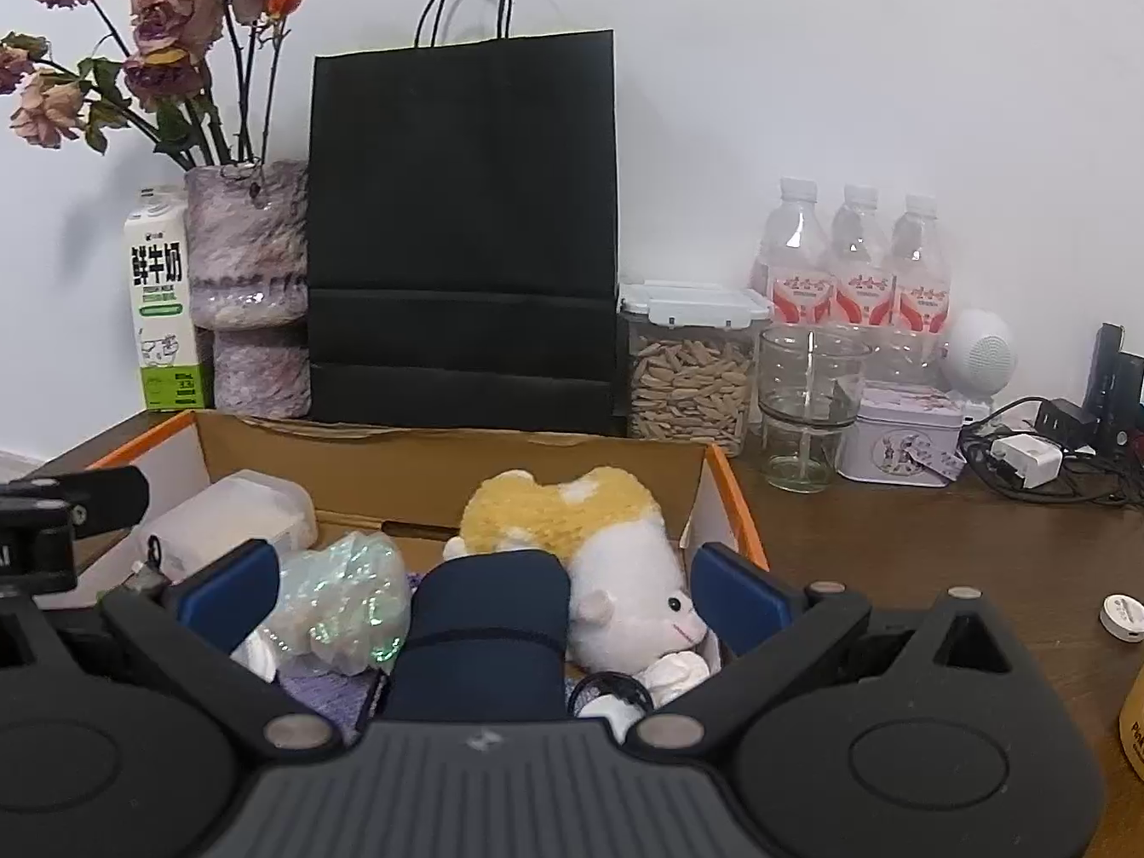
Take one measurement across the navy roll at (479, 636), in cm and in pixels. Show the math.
Real size ≈ 6.5 cm
Endpoints: (407, 637), (568, 636)
Size in the image = sqrt((568 - 407)^2 + (637 - 636)^2) = 161 px
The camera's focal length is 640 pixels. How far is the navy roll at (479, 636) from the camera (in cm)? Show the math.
Distance = focal length * real size / size in the image = 640 * 6.5 / 161 = 25.8 cm
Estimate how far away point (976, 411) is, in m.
0.460
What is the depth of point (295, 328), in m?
0.570
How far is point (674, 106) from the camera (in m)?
0.512
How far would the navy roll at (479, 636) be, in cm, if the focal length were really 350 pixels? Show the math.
Distance = focal length * real size / size in the image = 350 * 6.5 / 161 = 14.1 cm
